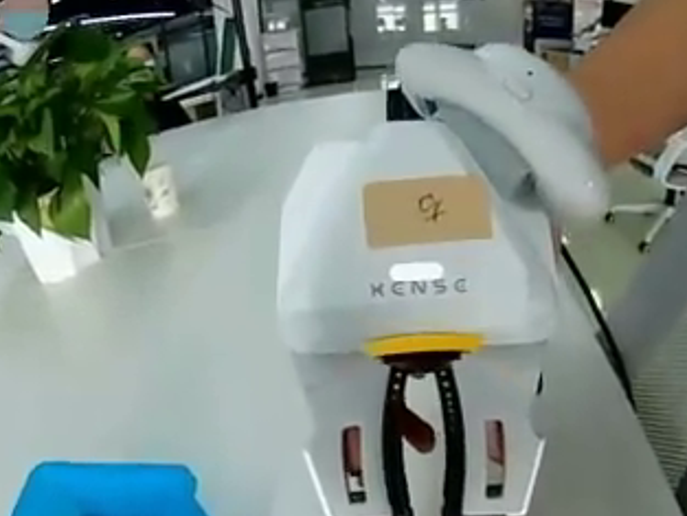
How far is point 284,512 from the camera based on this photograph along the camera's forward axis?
0.225m

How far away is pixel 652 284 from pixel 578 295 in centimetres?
8.7

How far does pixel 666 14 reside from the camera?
175mm

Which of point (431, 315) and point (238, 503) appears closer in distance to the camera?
point (431, 315)

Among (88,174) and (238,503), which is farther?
(88,174)

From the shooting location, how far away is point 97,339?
1.394 ft

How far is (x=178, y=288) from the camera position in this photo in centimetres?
48.2

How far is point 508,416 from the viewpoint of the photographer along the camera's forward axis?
0.138 metres

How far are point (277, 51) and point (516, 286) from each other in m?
6.376

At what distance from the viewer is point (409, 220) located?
90mm

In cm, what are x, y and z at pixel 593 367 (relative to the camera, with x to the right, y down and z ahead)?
(17.3, 7.1, 28.1)

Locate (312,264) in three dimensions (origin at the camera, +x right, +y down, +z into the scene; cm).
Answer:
(-0.6, 0.1, 9.4)

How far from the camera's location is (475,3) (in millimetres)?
5147

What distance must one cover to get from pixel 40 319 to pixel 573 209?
0.604 metres

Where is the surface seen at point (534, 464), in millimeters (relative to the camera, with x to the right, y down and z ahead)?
(63, 67, 133)

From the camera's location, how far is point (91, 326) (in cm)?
45.3

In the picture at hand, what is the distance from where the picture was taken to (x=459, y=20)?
5.279m

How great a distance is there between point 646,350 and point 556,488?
13.7 cm

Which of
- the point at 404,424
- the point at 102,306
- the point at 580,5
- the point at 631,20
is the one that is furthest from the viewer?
the point at 580,5

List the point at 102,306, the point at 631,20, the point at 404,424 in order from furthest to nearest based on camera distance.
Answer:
the point at 102,306, the point at 631,20, the point at 404,424

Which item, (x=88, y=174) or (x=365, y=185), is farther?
(x=88, y=174)

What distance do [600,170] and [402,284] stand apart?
0.053 meters

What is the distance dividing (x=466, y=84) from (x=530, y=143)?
1.9 cm
